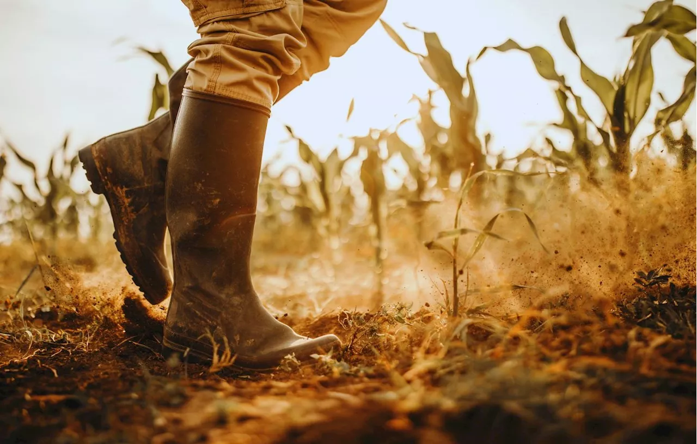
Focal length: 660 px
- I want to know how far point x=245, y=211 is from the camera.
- 93.8 cm
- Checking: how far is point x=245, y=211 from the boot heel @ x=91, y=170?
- 29.0 cm
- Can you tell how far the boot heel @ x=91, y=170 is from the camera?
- 104.5 cm
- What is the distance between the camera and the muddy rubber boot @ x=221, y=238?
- 92.5 cm
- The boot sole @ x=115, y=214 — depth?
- 104.5 cm
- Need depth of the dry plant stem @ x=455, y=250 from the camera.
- 93.7 cm
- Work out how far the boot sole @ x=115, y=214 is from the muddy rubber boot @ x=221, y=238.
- 23.0 cm
